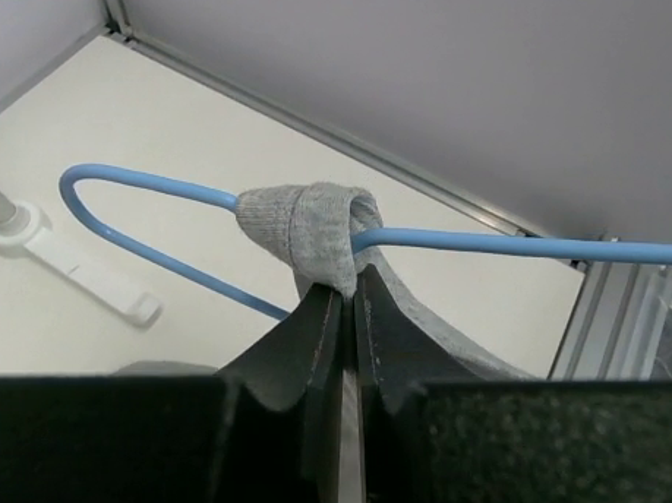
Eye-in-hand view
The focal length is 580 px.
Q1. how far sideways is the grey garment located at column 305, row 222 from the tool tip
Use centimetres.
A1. Left 1.0 cm.

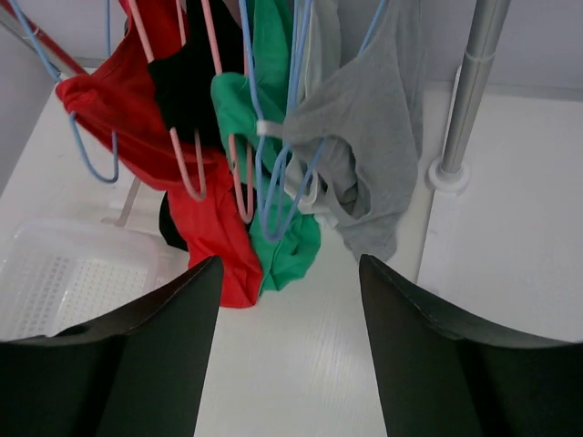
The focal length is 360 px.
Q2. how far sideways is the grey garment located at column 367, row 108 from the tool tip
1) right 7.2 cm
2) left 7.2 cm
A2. 1) right 7.2 cm

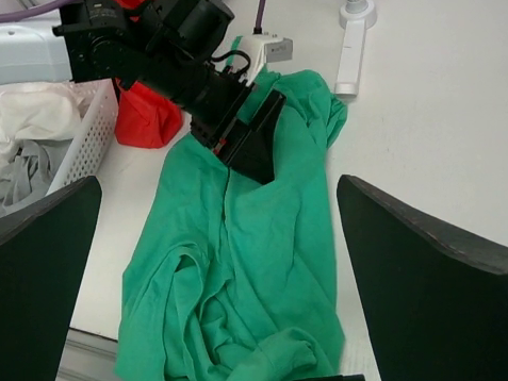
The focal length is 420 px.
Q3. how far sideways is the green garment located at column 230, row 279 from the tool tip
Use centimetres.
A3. Right 1.2 cm.

